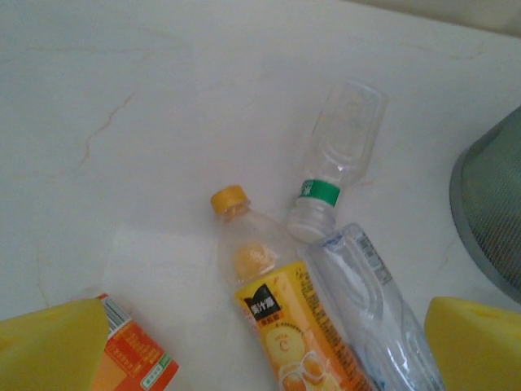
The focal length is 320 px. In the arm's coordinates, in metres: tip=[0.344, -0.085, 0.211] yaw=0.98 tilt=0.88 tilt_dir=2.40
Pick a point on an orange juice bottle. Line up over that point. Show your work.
Orange juice bottle: pixel (285, 326)
Where the gripper would land: (225, 330)
Offset right in the image ≈ 0.038 m
Offset up in the image ≈ 0.001 m
Image right, in the arm's axes = (cos(yaw), sin(yaw)) = (cos(0.98), sin(0.98)) = (0.557, 0.830)
Image up, in the arm's axes = (-sin(yaw), cos(yaw)) = (-0.830, 0.557)
Move = offset right × image right + offset up × image up = 0.038 × (0.557, 0.830) + 0.001 × (-0.830, 0.557) = (0.020, 0.032) m
New position = tip + move = (0.344, -0.085) + (0.020, 0.032) = (0.364, -0.053) m
Distance to move = √(0.020² + 0.032²) = 0.038 m
Lined up before moving (within 0.02 m)? 0.038 ≥ 0.02, so no
